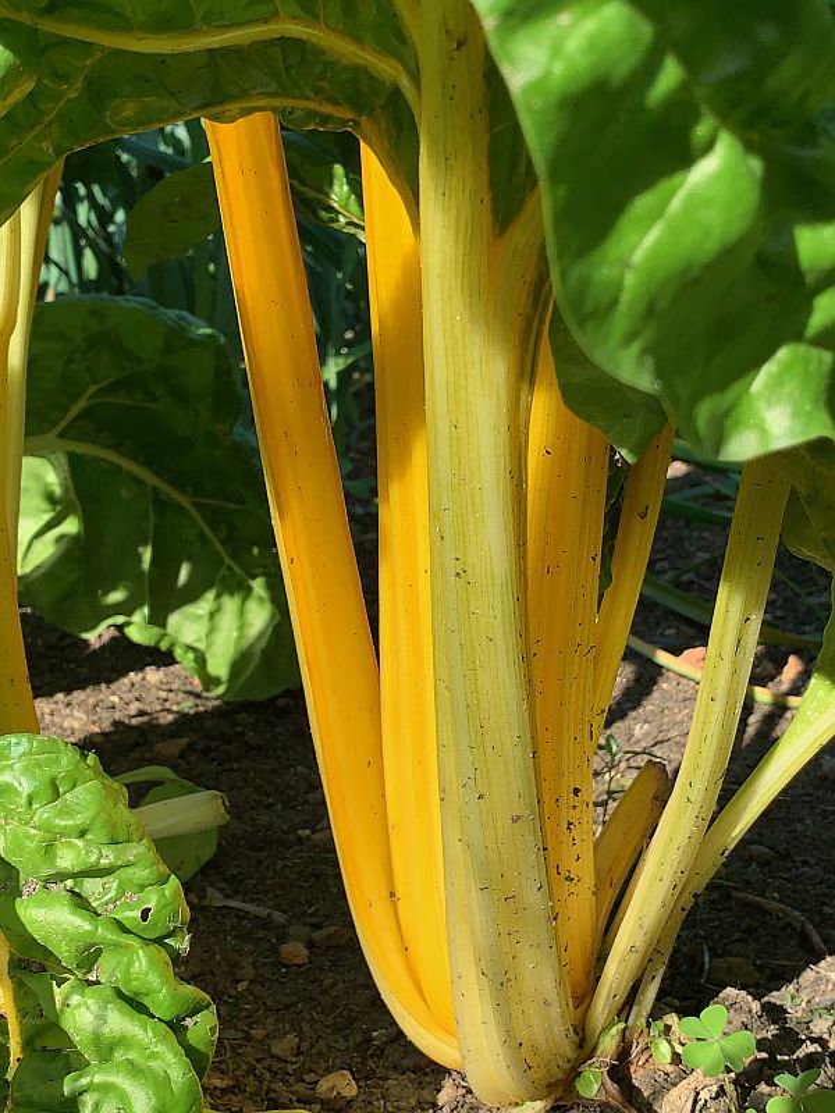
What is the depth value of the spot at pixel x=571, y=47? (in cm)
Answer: 37.1
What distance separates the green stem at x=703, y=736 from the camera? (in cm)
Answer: 55.7
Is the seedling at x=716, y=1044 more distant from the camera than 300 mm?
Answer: yes
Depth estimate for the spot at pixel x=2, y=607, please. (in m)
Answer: 0.610
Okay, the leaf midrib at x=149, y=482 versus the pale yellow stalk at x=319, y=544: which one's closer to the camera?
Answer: pale yellow stalk
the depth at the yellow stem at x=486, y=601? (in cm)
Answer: 48.9
